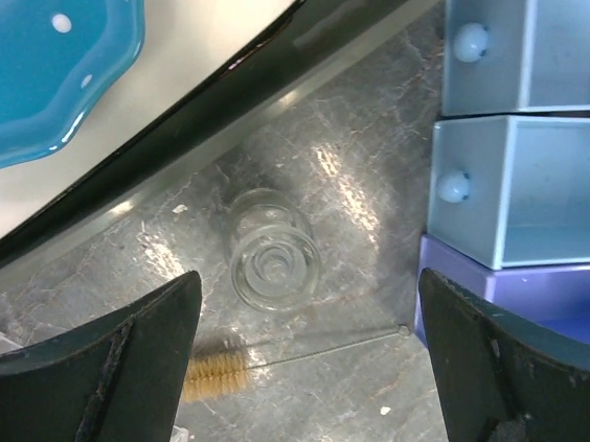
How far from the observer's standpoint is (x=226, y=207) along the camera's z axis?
246 millimetres

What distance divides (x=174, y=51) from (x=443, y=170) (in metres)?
0.162

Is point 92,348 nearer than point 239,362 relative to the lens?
Yes

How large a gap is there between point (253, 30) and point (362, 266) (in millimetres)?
154

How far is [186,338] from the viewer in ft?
0.434

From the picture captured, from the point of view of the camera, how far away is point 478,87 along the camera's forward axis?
0.212 metres

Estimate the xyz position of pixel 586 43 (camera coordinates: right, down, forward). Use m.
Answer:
(0.185, -0.113, 0.252)

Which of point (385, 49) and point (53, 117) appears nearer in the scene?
point (53, 117)

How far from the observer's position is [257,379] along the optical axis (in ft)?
0.896

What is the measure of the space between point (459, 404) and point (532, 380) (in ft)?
0.134

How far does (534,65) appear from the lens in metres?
0.250

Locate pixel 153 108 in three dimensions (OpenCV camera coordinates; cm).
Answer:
(-6.7, -5.4, 19.8)

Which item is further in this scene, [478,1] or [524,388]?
[478,1]

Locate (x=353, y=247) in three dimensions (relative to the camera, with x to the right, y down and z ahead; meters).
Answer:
(0.038, 0.017, 0.263)

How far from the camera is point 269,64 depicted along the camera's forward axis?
0.226 meters

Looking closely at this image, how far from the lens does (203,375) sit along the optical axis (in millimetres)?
248

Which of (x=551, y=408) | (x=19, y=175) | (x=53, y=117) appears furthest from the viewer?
(x=19, y=175)

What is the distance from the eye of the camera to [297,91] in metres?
0.177

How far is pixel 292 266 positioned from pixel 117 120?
110mm

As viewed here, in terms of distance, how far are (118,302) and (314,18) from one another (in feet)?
0.651

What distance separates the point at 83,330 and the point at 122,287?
16.4cm

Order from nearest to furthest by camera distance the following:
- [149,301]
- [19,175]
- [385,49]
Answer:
[149,301], [19,175], [385,49]

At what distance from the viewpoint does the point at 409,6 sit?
0.176 m
